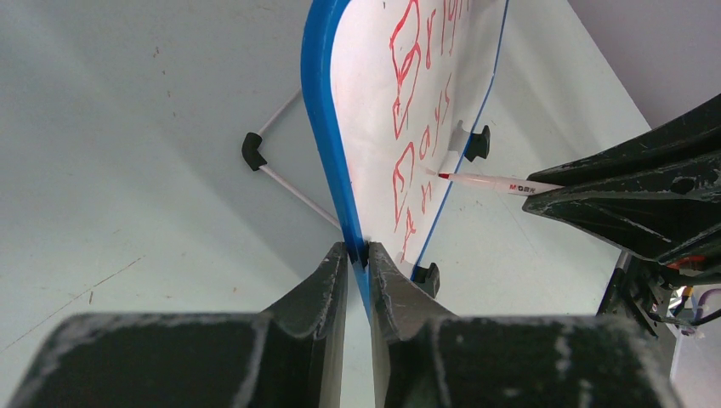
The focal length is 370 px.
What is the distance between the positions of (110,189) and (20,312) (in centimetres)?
7.1

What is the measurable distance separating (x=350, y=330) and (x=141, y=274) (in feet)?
0.432

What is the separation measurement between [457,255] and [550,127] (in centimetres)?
25.1

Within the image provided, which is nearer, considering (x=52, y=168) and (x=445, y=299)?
(x=52, y=168)

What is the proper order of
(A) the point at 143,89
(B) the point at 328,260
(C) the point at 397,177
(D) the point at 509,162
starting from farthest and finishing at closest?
(D) the point at 509,162 → (A) the point at 143,89 → (C) the point at 397,177 → (B) the point at 328,260

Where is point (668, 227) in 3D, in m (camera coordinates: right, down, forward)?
(0.169, 0.013, 0.200)

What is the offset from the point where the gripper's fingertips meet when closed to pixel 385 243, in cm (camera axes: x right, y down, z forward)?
(1.3, 0.0, 3.0)

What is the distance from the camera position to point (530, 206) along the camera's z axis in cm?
23.3

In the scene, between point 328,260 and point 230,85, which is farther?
point 230,85

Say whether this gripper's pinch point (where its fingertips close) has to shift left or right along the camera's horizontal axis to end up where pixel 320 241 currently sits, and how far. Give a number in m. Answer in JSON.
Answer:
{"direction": "left", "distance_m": 0.028}

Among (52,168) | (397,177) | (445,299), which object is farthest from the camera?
(445,299)

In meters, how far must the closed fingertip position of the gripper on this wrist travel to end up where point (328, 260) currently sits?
0.030

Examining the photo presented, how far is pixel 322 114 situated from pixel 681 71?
735mm

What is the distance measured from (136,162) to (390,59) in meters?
0.174

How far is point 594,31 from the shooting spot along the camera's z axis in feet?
2.023

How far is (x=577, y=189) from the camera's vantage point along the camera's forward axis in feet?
0.686

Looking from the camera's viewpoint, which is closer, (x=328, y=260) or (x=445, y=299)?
(x=328, y=260)

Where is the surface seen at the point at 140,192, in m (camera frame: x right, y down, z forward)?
(-0.130, -0.007, 0.213)

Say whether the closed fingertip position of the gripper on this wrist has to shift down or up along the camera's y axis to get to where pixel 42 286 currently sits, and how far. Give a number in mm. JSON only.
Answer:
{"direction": "down", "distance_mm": 22}

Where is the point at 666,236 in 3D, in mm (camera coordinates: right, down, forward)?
(170, 18, 202)

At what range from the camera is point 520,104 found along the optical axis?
1.442 feet

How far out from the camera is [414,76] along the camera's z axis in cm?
14.9

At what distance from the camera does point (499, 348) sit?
0.104ft

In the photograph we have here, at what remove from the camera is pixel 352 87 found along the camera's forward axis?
103mm

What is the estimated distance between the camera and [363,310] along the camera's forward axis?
256 mm

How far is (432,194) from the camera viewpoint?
0.254 meters
